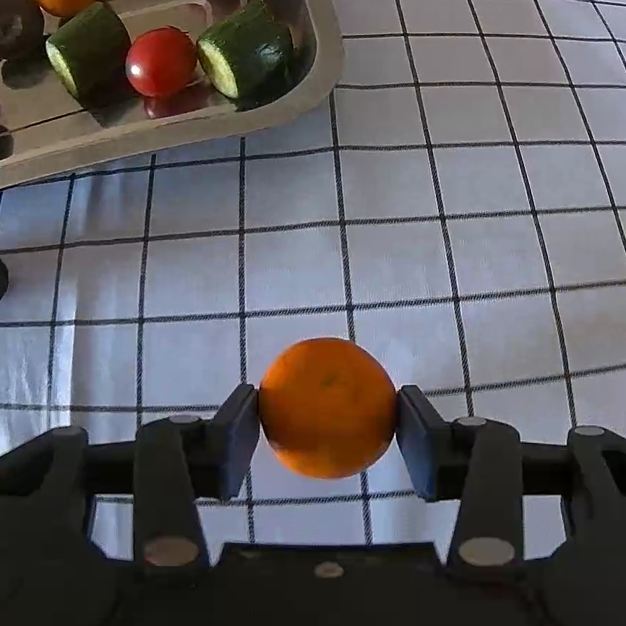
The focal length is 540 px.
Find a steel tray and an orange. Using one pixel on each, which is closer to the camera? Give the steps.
Steel tray: at (55, 135), depth ≈ 24.1 cm
Orange: at (327, 402), depth ≈ 11.8 cm
Compare the depths: 11.8 < 24.1
Closer: orange
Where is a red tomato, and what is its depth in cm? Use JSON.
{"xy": [163, 56], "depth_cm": 22.4}
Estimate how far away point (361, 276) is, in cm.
21.1
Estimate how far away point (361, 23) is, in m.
0.263
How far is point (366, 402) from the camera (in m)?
0.120
